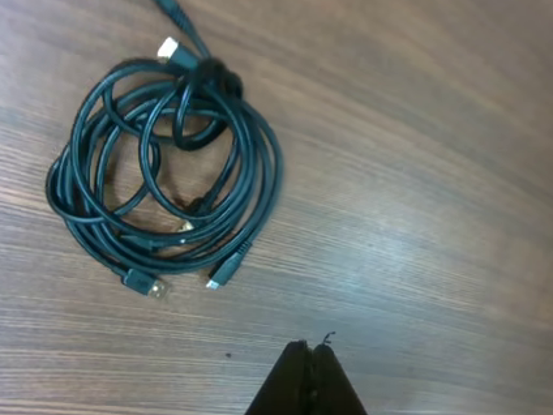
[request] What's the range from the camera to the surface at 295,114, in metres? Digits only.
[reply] 0.327
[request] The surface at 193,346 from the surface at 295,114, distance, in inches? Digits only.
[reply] 7.6
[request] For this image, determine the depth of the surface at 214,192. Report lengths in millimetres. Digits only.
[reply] 305
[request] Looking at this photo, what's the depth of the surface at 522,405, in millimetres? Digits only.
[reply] 517
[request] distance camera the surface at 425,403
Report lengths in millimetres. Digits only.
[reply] 440
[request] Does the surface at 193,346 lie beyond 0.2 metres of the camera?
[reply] yes
